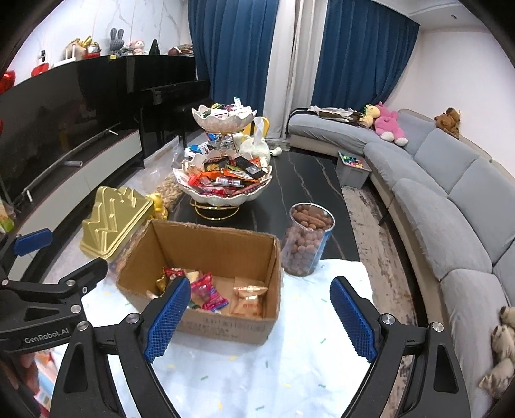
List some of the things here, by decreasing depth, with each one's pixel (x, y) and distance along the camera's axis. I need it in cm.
- pink plush toy: [384, 112], 181.5 cm
- pink plush toy: [388, 128], 166.4 cm
- gray storage box: [352, 176], 153.4 cm
- clear plastic bag: [178, 156], 61.7 cm
- clear plastic bag: [149, 182], 51.1 cm
- clear plastic jar: [311, 225], 43.1 cm
- brown cardboard box: [234, 257], 36.5 cm
- gold plastic box: [117, 214], 34.3 cm
- beige snack packet: [249, 304], 33.3 cm

